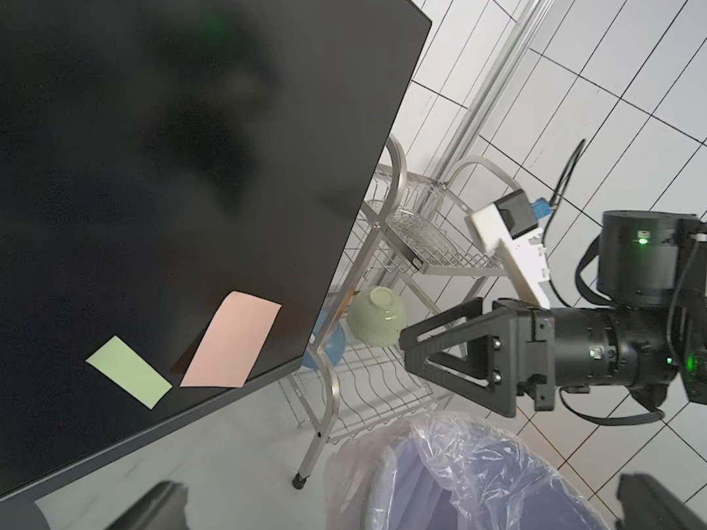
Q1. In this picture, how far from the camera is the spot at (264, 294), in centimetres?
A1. 37.3 cm

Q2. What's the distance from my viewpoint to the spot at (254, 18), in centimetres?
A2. 24.0 cm

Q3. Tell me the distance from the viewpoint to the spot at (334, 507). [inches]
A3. 12.3 in

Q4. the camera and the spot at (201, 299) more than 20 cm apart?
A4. yes

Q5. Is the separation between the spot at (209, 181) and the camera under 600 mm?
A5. yes

